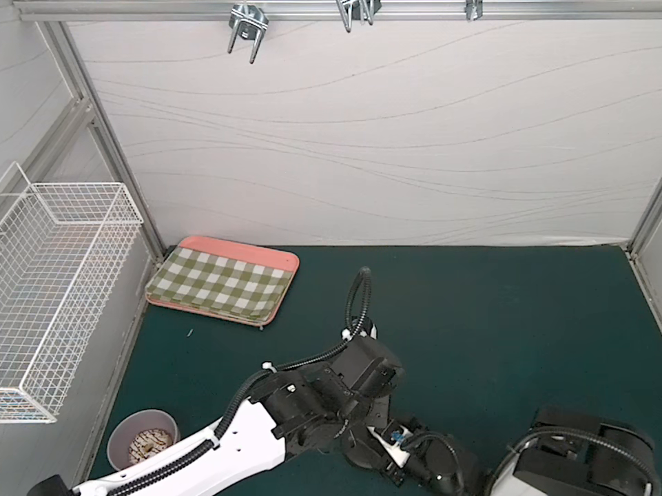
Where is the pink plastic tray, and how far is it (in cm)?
(222, 249), 123.2 cm
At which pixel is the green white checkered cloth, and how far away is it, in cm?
(206, 282), 116.2 cm
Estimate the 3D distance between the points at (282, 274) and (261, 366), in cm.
61.5
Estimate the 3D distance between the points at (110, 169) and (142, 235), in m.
0.189
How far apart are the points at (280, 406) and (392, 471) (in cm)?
33.5
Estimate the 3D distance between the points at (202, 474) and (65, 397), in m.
0.285
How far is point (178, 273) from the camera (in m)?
1.175
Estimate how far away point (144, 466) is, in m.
0.453
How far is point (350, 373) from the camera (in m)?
0.570
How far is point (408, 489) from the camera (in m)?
0.879
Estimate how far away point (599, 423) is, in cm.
54.9
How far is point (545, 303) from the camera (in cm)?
115.2
